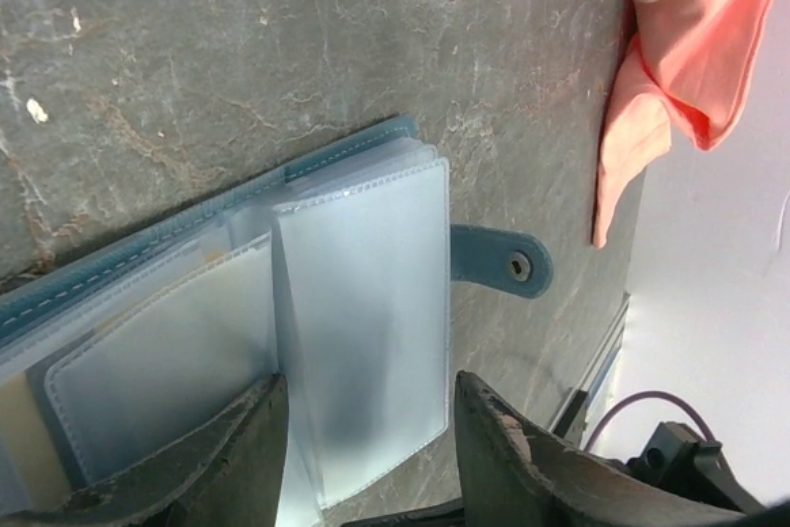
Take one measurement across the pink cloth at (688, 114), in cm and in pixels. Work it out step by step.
Real span ≈ 7.6 cm
Edges: (610, 100), (734, 123)
Apparent span = √((734 − 610)² + (123 − 100)²) = 126 px
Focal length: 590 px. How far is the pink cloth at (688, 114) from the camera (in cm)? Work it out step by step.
Depth = focal length × real span ÷ apparent span = 590 × 7.6 ÷ 126 = 35.6 cm
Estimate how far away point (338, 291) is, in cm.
14.9
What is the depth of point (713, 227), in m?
0.628
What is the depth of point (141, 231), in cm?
11.2
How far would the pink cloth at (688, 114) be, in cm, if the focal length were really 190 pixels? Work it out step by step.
Depth = focal length × real span ÷ apparent span = 190 × 7.6 ÷ 126 = 11.5 cm
